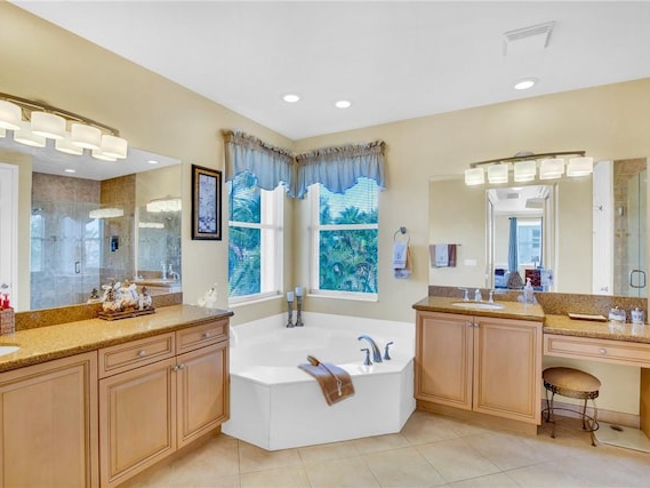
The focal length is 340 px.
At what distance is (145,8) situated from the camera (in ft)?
5.93

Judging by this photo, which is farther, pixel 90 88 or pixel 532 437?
pixel 532 437

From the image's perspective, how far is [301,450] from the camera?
227 centimetres

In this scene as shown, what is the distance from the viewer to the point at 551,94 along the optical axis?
9.32 ft

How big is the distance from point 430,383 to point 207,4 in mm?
2971

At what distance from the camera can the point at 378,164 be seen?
136 inches

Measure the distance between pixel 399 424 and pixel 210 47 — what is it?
2.88 meters

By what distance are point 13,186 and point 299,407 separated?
2141 millimetres

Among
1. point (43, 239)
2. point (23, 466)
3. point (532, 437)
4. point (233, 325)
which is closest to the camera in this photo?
point (23, 466)

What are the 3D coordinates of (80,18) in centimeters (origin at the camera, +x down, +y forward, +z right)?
(-126, 189, -137)

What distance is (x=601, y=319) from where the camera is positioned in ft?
8.56

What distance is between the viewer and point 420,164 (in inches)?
132

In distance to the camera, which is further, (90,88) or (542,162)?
(542,162)

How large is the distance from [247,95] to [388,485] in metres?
2.92

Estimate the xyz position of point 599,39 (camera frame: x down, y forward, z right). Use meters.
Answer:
(-1.23, 2.11, 1.64)

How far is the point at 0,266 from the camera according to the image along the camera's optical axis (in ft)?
5.86

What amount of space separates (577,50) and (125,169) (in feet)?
10.1

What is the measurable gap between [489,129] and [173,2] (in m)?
2.60

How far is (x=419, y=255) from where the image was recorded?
3368 mm

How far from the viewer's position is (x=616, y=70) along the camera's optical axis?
248 cm

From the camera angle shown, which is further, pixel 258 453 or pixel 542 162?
pixel 542 162

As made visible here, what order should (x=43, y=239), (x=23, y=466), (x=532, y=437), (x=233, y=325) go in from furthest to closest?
(x=233, y=325) → (x=532, y=437) → (x=43, y=239) → (x=23, y=466)

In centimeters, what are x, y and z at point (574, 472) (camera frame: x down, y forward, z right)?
(137, 211, 149)
